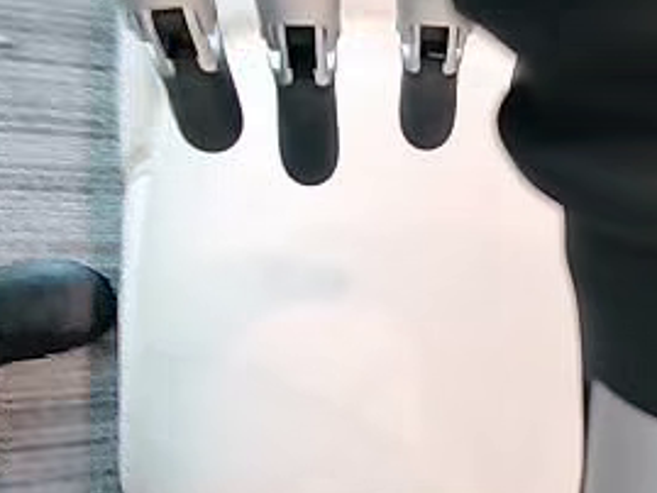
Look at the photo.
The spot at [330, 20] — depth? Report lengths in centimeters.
It's about 16.0 centimeters away.
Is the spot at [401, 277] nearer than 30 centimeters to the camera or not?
yes
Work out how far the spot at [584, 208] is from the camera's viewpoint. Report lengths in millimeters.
64 millimeters, roughly.
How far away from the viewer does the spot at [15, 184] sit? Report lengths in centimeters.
Approximately 60.6 centimeters.
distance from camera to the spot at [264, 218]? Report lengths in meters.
Maybe 0.256 meters.
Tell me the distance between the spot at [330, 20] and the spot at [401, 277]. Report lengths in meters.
My estimate is 0.090 meters.
